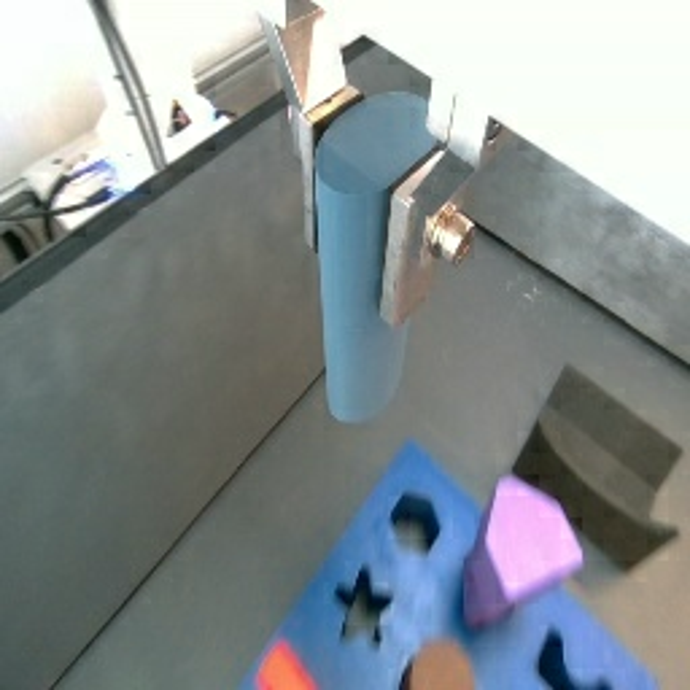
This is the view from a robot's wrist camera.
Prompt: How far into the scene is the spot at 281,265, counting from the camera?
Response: 0.457m.

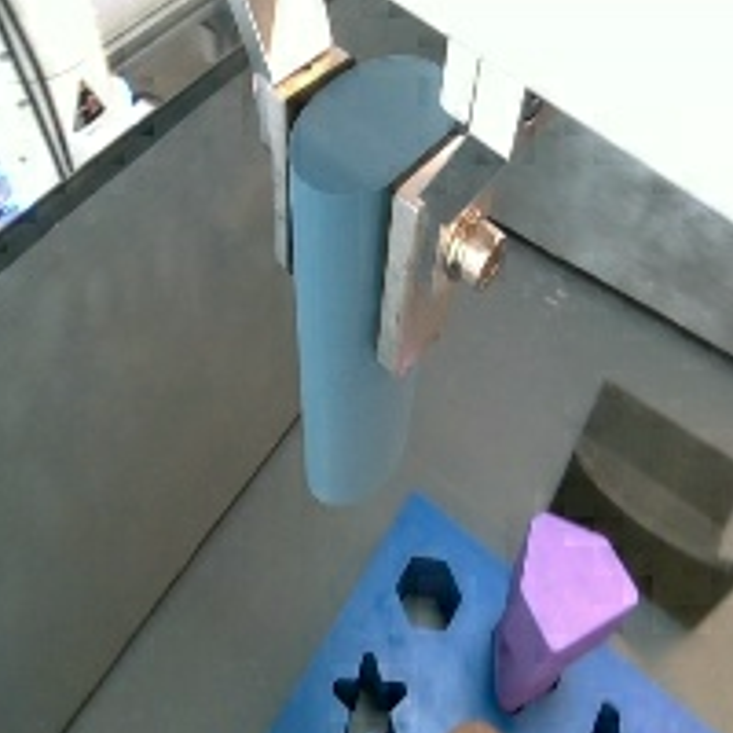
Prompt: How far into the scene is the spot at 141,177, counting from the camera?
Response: 0.428m.

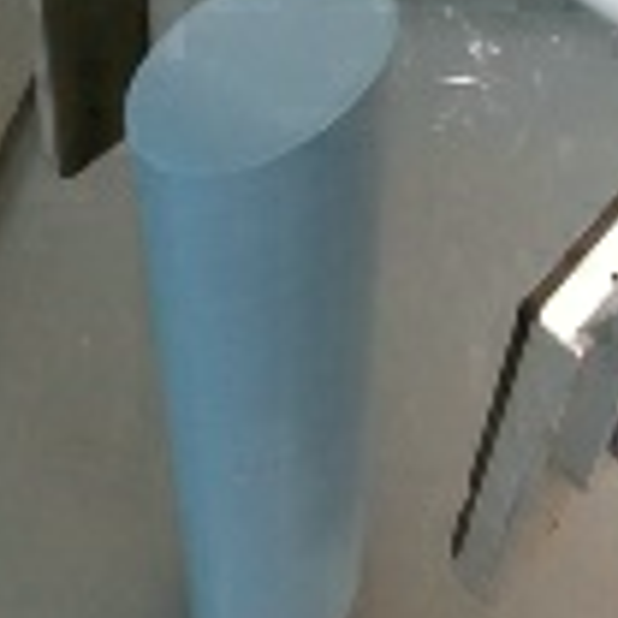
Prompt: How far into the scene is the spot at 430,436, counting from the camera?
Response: 0.225m.

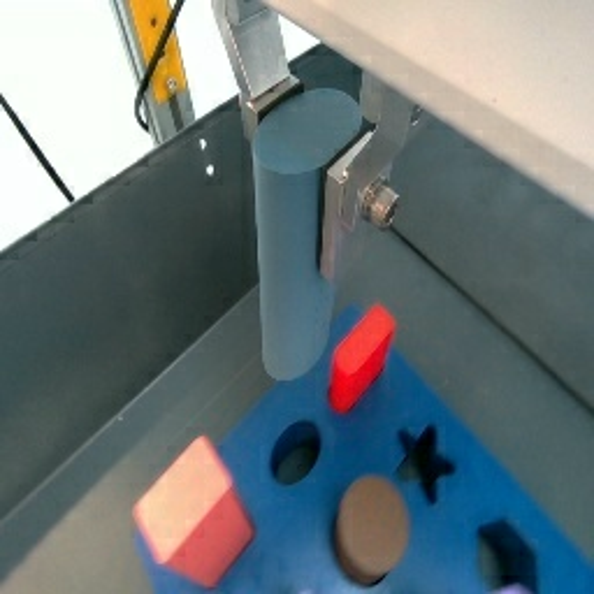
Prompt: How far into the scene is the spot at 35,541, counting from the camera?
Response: 0.300m.

